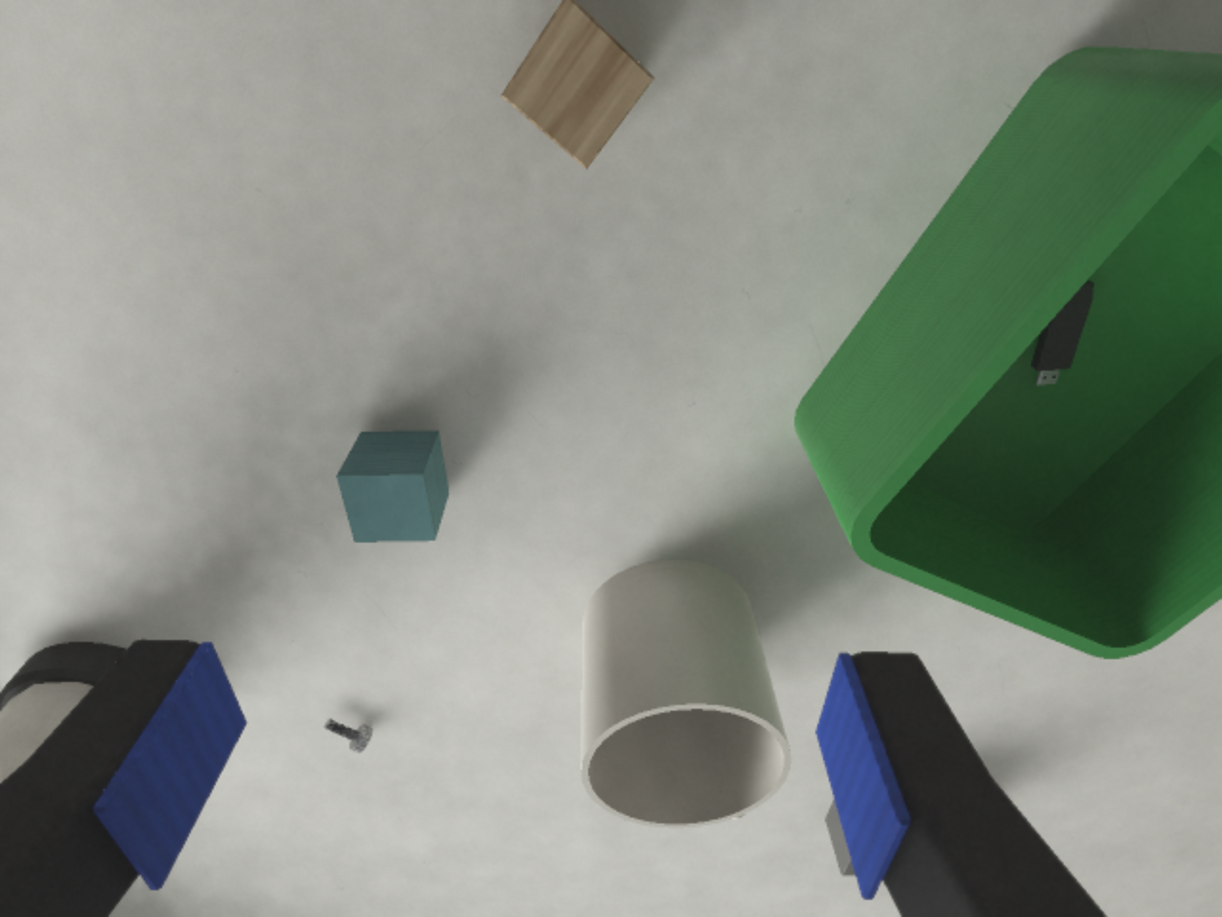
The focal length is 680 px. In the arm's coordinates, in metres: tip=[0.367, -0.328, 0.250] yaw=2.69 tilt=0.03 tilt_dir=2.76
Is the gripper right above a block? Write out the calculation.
Block: pixel (577, 83)
Spot straight below the gripper: (567, 270)
Gap right in the image ≈ 0.004 m
Gap up in the image ≈ 0.062 m
Image right, in the arm's axes = (cos(yaw), sin(yaw)) = (cos(2.69), sin(2.69)) = (-0.900, 0.436)
Image up, in the arm's axes = (-sin(yaw), cos(yaw)) = (-0.436, -0.900)
Move = gap right × image right + gap up × image up = 0.004 × (-0.900, 0.436) + 0.062 × (-0.436, -0.900) = (-0.031, -0.054) m
New position = tip + move = (0.367, -0.328) + (-0.031, -0.054) = (0.336, -0.382) m
Length of the move = √((-0.031)² + (-0.054)²) = 0.062 m
Lined up (within 0.02 m)? 0.062 ≥ 0.02, so no
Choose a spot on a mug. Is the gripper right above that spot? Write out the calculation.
Mug: pixel (676, 661)
Spot straight below the gripper: (567, 270)
Gap right in the image ≈ 0.044 m
Gap up in the image ≈ -0.140 m
Image right, in the arm's axes = (cos(yaw), sin(yaw)) = (cos(2.69), sin(2.69)) = (-0.900, 0.436)
Image up, in the arm's axes = (-sin(yaw), cos(yaw)) = (-0.436, -0.900)
Move = gap right × image right + gap up × image up = 0.044 × (-0.900, 0.436) + (-0.140) × (-0.436, -0.900) = (0.021, 0.145) m
New position = tip + move = (0.367, -0.328) + (0.021, 0.145) = (0.388, -0.183) m
Length of the move = √(0.021² + 0.145²) = 0.147 m
Lined up (within 0.02 m)? 0.147 ≥ 0.02, so no
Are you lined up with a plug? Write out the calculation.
Plug: pixel (1062, 337)
Spot straight below the gripper: (567, 270)
Gap right in the image ≈ 0.189 m
Gap up in the image ≈ -0.021 m
Image right, in the arm's axes = (cos(yaw), sin(yaw)) = (cos(2.69), sin(2.69)) = (-0.900, 0.436)
Image up, in the arm's axes = (-sin(yaw), cos(yaw)) = (-0.436, -0.900)
Move = gap right × image right + gap up × image up = 0.189 × (-0.900, 0.436) + (-0.021) × (-0.436, -0.900) = (-0.161, 0.101) m
New position = tip + move = (0.367, -0.328) + (-0.161, 0.101) = (0.206, -0.227) m
Length of the move = √((-0.161)² + 0.101²) = 0.190 m
Lined up (within 0.02 m)? 0.190 ≥ 0.02, so no
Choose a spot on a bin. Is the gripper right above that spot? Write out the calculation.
Bin: pixel (1089, 451)
Spot straight below the gripper: (567, 270)
Gap right in the image ≈ 0.225 m
Gap up in the image ≈ -0.075 m
Image right, in the arm's axes = (cos(yaw), sin(yaw)) = (cos(2.69), sin(2.69)) = (-0.900, 0.436)
Image up, in the arm's axes = (-sin(yaw), cos(yaw)) = (-0.436, -0.900)
Move = gap right × image right + gap up × image up = 0.225 × (-0.900, 0.436) + (-0.075) × (-0.436, -0.900) = (-0.170, 0.166) m
New position = tip + move = (0.367, -0.328) + (-0.170, 0.166) = (0.197, -0.162) m
Length of the move = √((-0.170)² + 0.166²) = 0.238 m
Lined up (within 0.02 m)? 0.238 ≥ 0.02, so no
